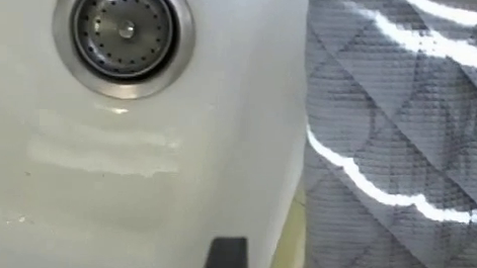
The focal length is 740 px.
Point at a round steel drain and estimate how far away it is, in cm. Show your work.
Pixel: (125, 31)
Edge pixels: (54, 30), (192, 30)
Size in the image = 192 - 54 = 138 px
True size ~ 11.3 cm
Distance = focal length * true size / size in the image = 740 * 11.3 / 138 = 60.6 cm
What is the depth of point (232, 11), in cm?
61.8
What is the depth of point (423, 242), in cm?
46.7
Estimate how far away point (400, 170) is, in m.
0.448
